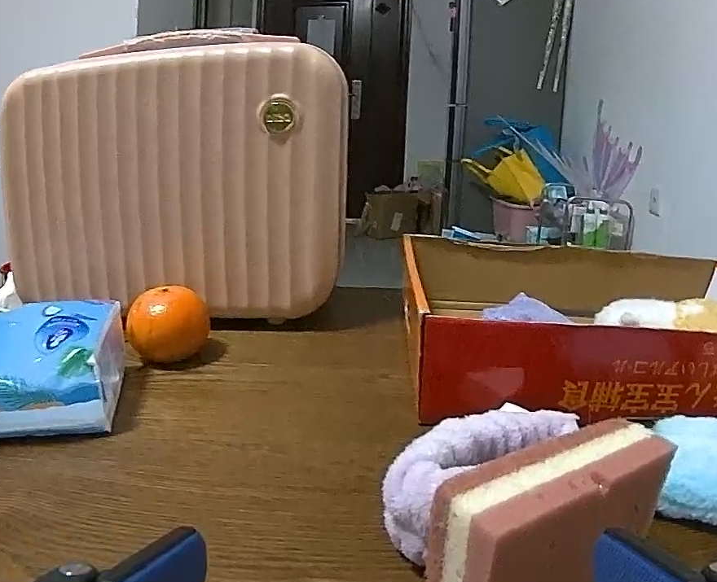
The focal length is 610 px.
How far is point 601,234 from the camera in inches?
75.40

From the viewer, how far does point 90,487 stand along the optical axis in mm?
295

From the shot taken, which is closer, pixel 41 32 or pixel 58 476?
pixel 58 476

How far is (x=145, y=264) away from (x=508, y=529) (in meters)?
0.41

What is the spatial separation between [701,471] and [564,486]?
0.12m

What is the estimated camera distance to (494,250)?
22.17 inches

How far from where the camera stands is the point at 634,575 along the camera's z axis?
10.4cm

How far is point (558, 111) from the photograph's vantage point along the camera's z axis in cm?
294.3

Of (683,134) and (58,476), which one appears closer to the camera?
(58,476)

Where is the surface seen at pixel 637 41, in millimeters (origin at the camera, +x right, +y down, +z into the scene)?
(997, -965, 1958)

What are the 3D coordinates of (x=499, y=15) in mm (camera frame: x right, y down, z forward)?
(674, -1414, 2808)

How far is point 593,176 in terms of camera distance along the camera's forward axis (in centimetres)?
244.9

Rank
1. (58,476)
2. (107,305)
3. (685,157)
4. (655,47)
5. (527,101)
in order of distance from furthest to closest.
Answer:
(527,101), (655,47), (685,157), (107,305), (58,476)

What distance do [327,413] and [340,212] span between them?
19.3cm

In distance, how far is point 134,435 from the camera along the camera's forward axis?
34.8 centimetres

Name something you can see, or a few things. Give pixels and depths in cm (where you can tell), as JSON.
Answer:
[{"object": "light blue plush toy", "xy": [715, 474], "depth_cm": 25.5}, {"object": "pink-and-cream layered sponge block", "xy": [534, 538], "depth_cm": 17.6}, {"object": "lilac fluffy towelling headband", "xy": [471, 450]}]

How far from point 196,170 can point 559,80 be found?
2.86 m

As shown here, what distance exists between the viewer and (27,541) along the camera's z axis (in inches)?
9.79
